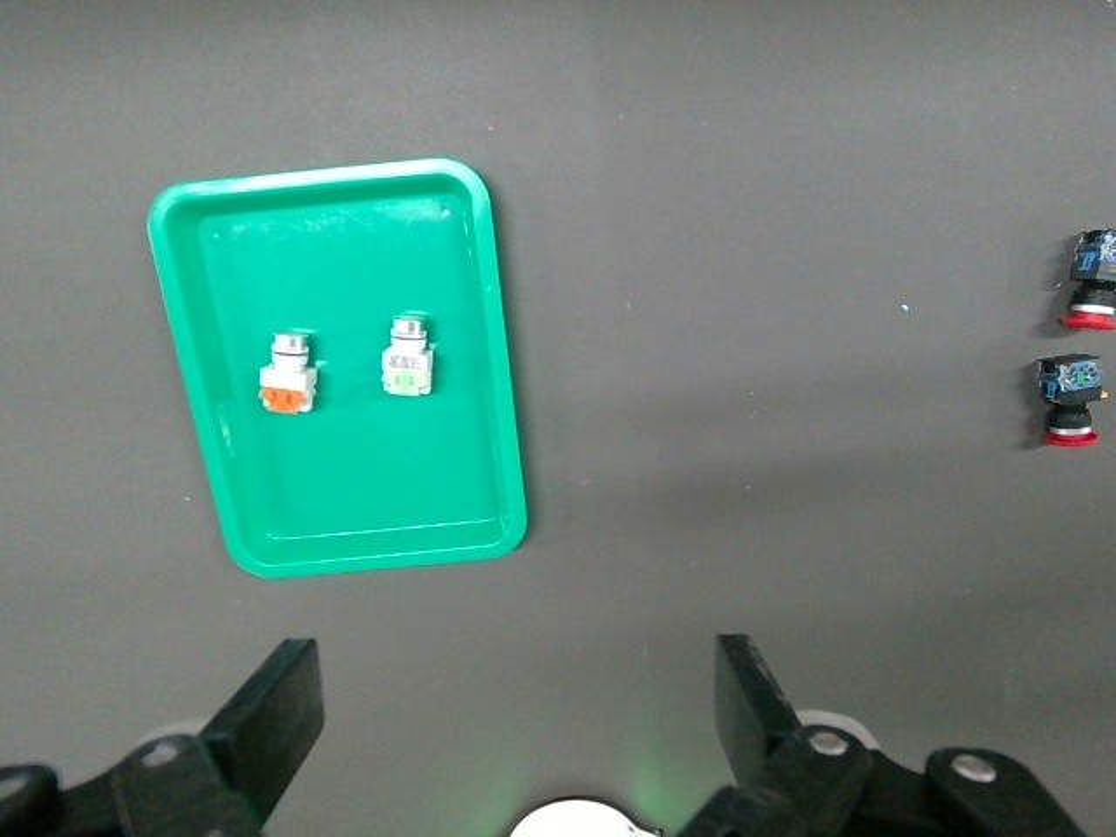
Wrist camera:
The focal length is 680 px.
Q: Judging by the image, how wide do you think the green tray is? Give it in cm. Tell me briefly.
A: Best guess: 26 centimetres.
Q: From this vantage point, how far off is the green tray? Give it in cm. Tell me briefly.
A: 60 centimetres.
